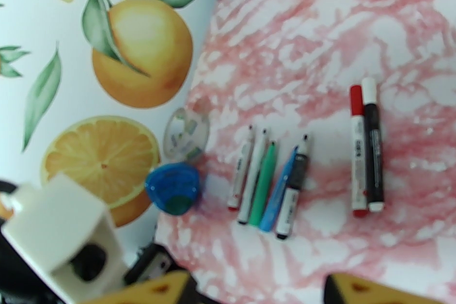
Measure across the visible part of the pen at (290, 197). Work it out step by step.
Physical size ≈ 13.2 cm
Endpoints: (280, 239), (307, 135)
Size in pixels = √((307 − 280)² + (239 − 135)²) = 107 px
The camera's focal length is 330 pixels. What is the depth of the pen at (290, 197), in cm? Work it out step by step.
Depth = focal length × physical size ÷ size in pixels = 330 × 13.2 ÷ 107 = 40.7 cm
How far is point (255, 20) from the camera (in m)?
0.583
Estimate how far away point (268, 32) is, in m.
0.540
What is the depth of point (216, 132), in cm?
57.8
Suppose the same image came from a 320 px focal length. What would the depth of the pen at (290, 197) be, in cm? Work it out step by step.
Depth = focal length × physical size ÷ size in pixels = 320 × 13.2 ÷ 107 = 39.5 cm
